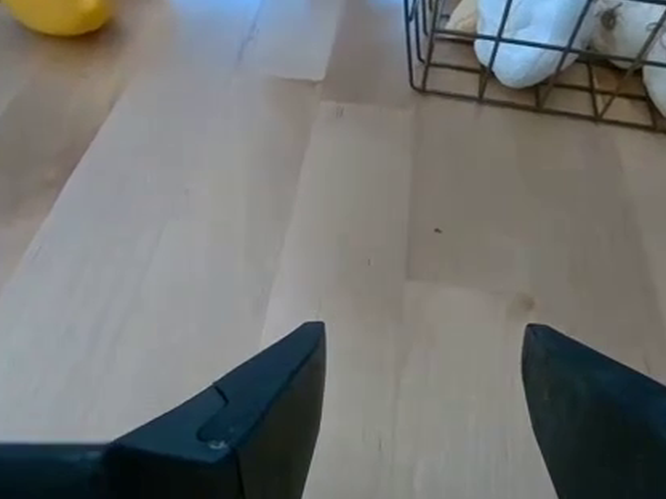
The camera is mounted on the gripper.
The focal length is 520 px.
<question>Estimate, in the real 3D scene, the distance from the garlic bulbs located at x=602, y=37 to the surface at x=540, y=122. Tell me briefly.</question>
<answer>Best guess: 5.9 centimetres.</answer>
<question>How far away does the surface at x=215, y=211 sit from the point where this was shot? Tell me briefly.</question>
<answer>20.8 centimetres.</answer>
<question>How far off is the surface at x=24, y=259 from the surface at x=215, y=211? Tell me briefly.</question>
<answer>Roughly 6.9 centimetres.</answer>
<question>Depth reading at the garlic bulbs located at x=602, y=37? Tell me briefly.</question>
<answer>About 25.2 centimetres from the camera.</answer>
